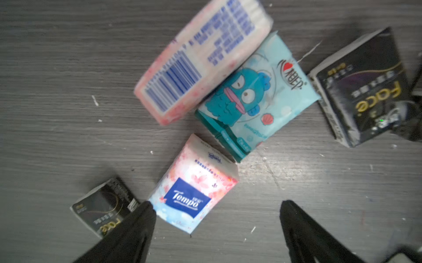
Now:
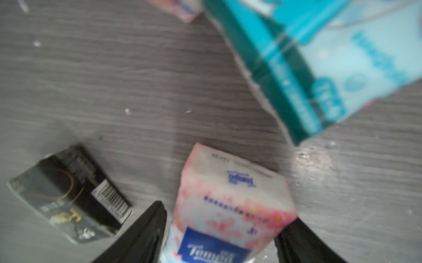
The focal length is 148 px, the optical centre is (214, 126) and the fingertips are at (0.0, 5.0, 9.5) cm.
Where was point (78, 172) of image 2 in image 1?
[119, 193]
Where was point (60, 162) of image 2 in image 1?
[110, 187]
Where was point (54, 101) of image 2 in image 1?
[105, 151]
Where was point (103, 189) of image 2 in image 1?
[133, 204]
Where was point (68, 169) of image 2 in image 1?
[114, 192]
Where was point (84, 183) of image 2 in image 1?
[123, 201]
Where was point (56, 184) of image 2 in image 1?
[109, 202]
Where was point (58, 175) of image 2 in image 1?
[110, 196]
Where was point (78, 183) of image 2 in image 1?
[120, 201]
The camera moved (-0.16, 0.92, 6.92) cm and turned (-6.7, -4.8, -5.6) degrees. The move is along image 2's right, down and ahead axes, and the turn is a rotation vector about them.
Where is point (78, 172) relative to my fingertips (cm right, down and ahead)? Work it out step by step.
In image 1: (119, 193)
Lens distortion: small
Corrected for the turn = (119, 193) rotated by (6.7, 4.8, 5.6) degrees = (134, 162)
Parallax in x = 134 − 78 = 56 px
Pixels from centre = 134 − 214 = -80 px
Depth = (focal length × move right − pixels from centre × move ahead) ÷ parallax = (148 × (-0.16) − (-80) × 6.92) ÷ 56 = (-23.68 − (-553.6)) ÷ 56 = 529.92 ÷ 56 = 9.5 cm
Right of the camera ≈ -8.8 cm
Down from the camera ≈ 2.7 cm
Offset = (right, down, depth) − fingertips = (-8.8, 2.7, 9.5) − (0.0, 5.0, 9.5) = (-8.8, -2.3, 0.0) cm
Between the fingers? no
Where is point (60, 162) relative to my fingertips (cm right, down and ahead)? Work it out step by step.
In image 1: (110, 187)
Lens distortion: small
Corrected for the turn = (110, 187) rotated by (6.7, 4.8, 5.6) degrees = (127, 156)
Parallax in x = 127 − 60 = 67 px
Pixels from centre = 127 − 214 = -87 px
Depth = (focal length × move right − pixels from centre × move ahead) ÷ parallax = (148 × (-0.16) − (-87) × 6.92) ÷ 67 = (-23.68 − (-602.04)) ÷ 67 = 578.36 ÷ 67 = 8.6 cm
Right of the camera ≈ -9.0 cm
Down from the camera ≈ 1.9 cm
Offset = (right, down, depth) − fingertips = (-9.0, 1.9, 8.6) − (0.0, 5.0, 9.5) = (-9.0, -3.1, -0.9) cm
Between the fingers? no
